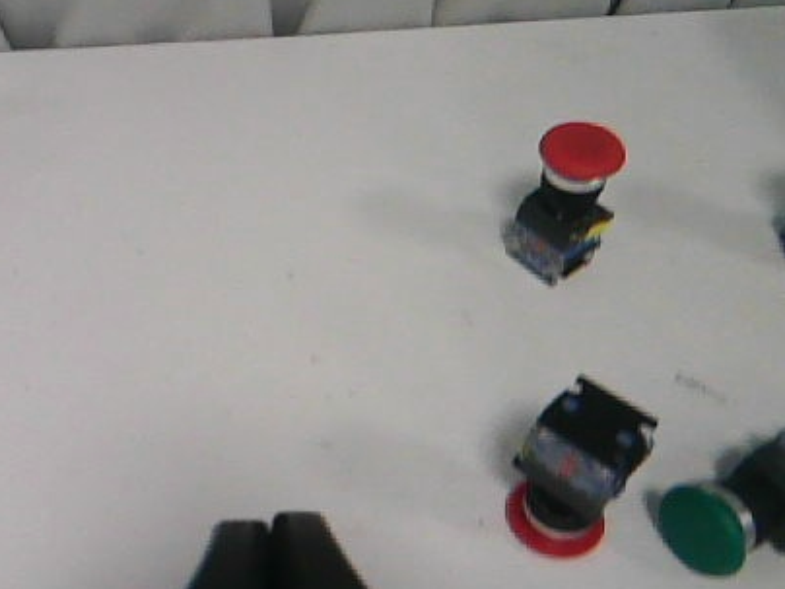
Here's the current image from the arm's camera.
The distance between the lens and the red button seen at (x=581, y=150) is 42.4 cm.
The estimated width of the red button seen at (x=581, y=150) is 3.5 cm.
